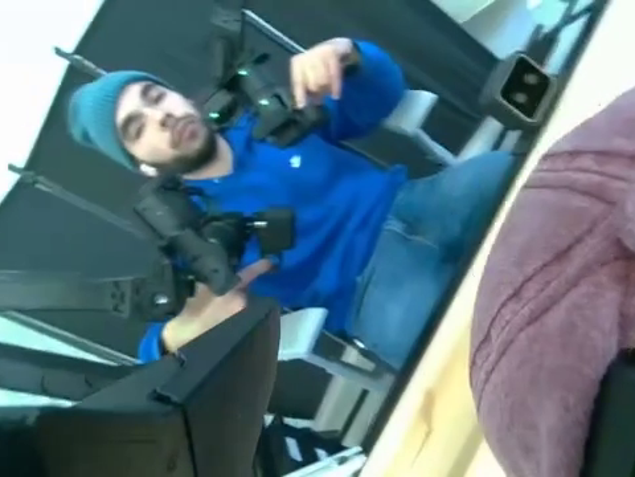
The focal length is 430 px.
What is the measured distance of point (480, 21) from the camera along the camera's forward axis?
9.939 ft

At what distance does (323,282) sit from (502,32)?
2.488 metres

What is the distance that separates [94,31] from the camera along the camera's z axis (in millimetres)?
1830

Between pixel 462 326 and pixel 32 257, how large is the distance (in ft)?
7.979

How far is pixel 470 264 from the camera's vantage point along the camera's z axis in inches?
13.31

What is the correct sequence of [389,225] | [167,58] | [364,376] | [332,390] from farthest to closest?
[332,390] → [167,58] → [364,376] → [389,225]

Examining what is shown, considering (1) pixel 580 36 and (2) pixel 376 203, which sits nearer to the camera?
(1) pixel 580 36

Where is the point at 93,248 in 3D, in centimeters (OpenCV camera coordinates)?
(-111.3, 5.0, 222.4)

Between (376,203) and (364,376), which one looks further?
(364,376)

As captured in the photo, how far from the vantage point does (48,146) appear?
6.849 ft

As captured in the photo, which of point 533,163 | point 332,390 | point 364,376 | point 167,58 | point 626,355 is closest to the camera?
point 626,355

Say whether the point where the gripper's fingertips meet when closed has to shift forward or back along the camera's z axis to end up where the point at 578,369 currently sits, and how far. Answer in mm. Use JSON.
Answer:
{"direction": "back", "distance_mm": 38}

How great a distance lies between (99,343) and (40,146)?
95.9 centimetres

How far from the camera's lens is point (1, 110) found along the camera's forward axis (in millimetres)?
2037

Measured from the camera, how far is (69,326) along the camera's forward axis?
80.71 inches

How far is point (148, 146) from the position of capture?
768mm

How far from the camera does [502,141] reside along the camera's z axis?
201.6 centimetres

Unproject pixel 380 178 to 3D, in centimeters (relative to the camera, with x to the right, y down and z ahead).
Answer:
(14.0, -13.3, 94.1)

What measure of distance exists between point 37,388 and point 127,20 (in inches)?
69.85

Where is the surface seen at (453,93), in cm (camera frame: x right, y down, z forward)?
(70.0, -74.7, 215.7)

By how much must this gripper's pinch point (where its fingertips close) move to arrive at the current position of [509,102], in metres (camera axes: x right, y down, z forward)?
(0.134, -0.127, 0.222)

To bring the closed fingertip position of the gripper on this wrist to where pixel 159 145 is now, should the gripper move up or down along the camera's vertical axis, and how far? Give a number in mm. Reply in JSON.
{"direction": "up", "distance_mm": 181}

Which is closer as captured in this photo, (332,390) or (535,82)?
(535,82)

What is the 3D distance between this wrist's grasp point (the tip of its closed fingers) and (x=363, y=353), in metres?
0.888

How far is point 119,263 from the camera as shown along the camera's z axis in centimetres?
225.1

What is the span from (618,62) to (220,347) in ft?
1.173

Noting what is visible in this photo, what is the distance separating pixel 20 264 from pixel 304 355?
6.624 feet
